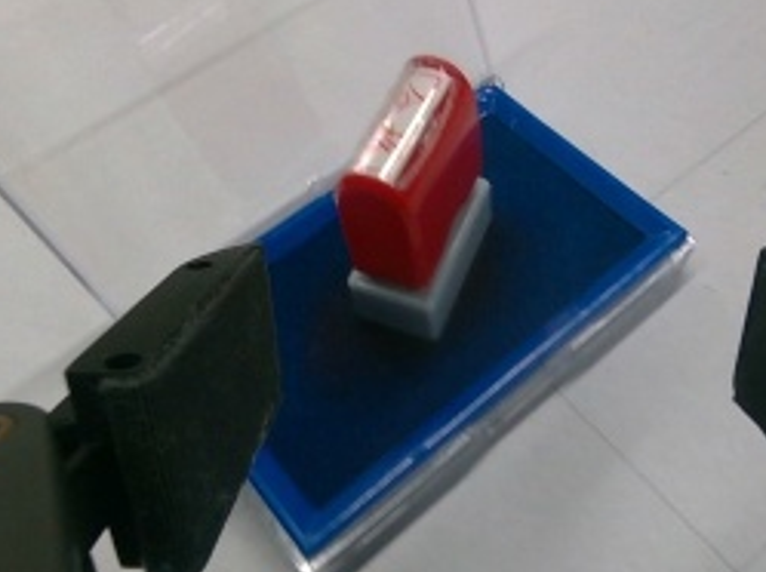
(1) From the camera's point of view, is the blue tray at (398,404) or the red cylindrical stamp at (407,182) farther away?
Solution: the blue tray
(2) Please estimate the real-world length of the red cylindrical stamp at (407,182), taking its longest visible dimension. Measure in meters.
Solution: 0.051 meters
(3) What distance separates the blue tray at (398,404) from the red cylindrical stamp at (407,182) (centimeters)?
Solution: 5.6 centimeters
